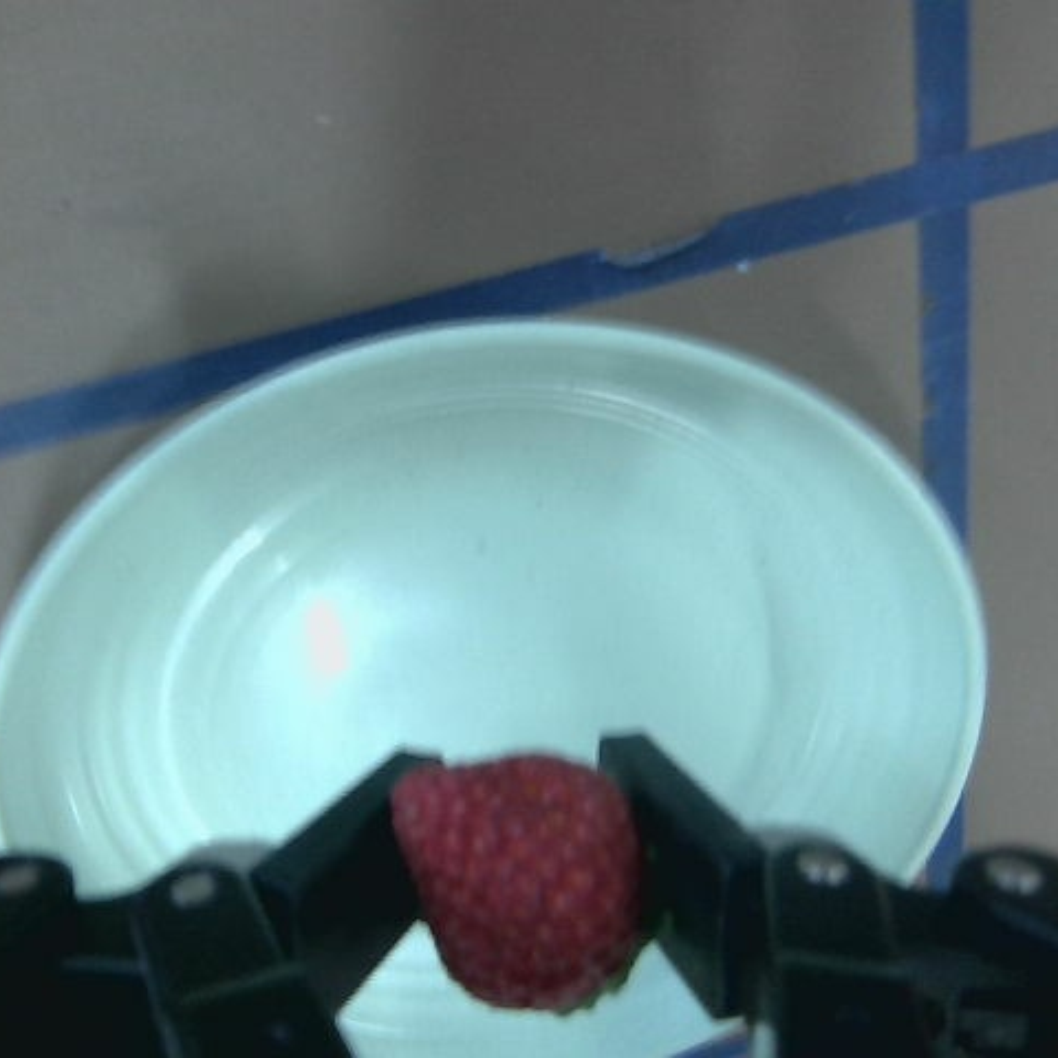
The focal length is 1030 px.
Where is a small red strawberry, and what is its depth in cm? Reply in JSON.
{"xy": [521, 847], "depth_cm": 11.9}
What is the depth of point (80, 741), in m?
0.201
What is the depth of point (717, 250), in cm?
18.6
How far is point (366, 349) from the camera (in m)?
0.161
